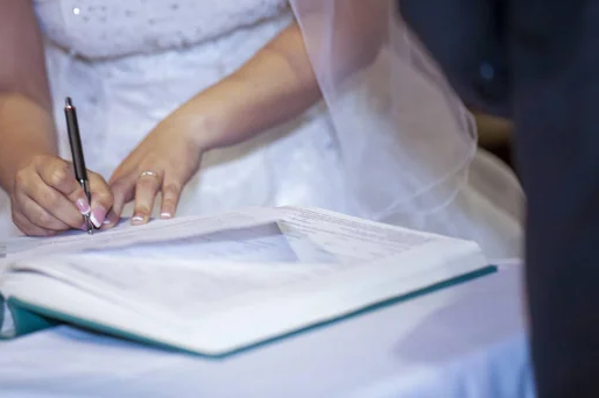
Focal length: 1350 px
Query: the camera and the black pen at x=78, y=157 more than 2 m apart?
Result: No.
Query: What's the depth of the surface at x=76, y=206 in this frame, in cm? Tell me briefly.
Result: The range from the camera to the surface at x=76, y=206 is 128.3 cm.
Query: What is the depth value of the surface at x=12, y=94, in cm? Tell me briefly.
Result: Relative to the camera, the surface at x=12, y=94 sits at a depth of 163.3 cm.
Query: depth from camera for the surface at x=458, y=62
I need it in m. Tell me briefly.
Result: The distance between the lens and the surface at x=458, y=62 is 0.770 m.
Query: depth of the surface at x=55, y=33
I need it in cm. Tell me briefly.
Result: The estimated depth of the surface at x=55, y=33 from the camera is 168.6 cm.
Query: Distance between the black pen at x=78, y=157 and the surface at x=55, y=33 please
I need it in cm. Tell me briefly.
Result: distance from the black pen at x=78, y=157 to the surface at x=55, y=33 is roughly 43.5 cm
